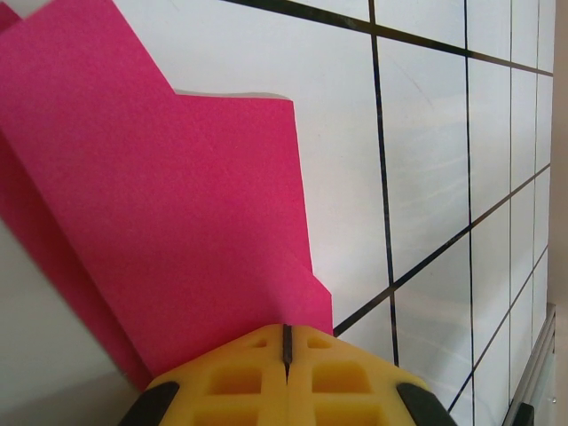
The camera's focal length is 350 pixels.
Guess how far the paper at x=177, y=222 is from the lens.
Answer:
~2.9 inches
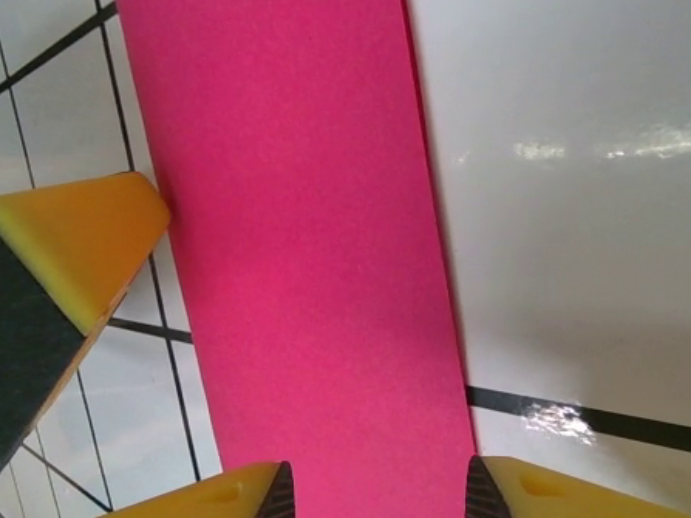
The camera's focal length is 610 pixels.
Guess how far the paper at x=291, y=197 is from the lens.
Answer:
~5.5 inches
